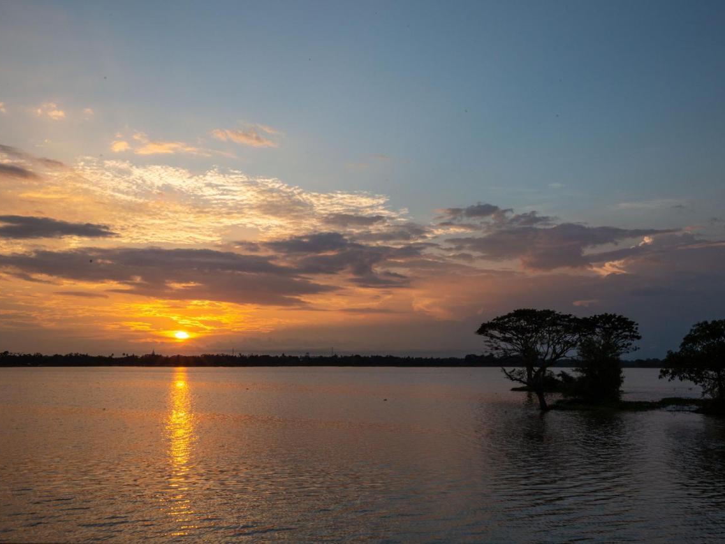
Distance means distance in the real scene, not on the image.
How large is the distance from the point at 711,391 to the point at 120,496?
6485 centimetres

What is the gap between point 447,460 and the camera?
38012 mm

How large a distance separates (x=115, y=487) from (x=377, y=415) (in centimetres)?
4518

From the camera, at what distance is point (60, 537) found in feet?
70.6

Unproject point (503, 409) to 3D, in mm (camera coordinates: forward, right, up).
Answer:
(79661, 19297, -18931)

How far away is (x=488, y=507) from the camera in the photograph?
2579 cm

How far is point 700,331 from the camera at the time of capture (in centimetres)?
6561

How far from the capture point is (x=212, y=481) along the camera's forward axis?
31.6 m

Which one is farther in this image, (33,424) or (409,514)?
(33,424)

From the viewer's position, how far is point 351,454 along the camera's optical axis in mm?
40798

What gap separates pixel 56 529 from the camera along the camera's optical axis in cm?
2257

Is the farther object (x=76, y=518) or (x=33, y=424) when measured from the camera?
(x=33, y=424)

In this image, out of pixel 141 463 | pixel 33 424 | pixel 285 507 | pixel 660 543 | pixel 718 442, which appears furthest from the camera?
pixel 33 424

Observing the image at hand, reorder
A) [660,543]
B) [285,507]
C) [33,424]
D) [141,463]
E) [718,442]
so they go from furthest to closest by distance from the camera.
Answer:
[33,424] → [718,442] → [141,463] → [285,507] → [660,543]

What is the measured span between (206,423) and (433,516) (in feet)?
147

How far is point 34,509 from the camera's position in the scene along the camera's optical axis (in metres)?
25.3

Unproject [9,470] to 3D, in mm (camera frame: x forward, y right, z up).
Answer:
(33812, -20987, -11839)

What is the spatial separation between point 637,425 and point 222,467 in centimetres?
4115

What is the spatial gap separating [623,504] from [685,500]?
3.18m

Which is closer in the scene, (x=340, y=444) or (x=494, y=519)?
(x=494, y=519)

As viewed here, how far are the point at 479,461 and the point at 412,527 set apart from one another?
16.2 m

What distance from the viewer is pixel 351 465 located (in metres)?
36.4

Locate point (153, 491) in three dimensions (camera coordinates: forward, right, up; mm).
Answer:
(29200, -10636, -11203)
